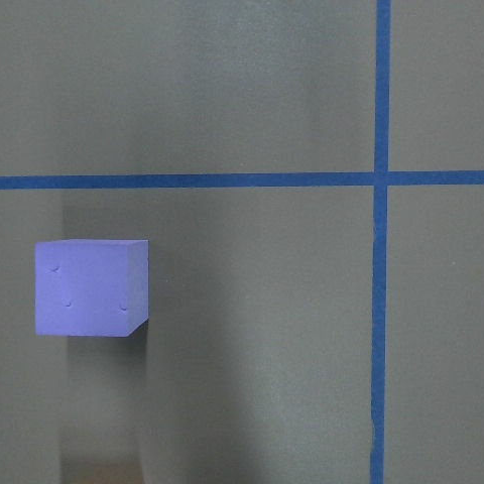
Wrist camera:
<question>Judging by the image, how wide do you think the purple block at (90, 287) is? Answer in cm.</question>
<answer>Somewhere near 7.9 cm.</answer>
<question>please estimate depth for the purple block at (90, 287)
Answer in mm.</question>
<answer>The purple block at (90, 287) sits about 298 mm away.</answer>
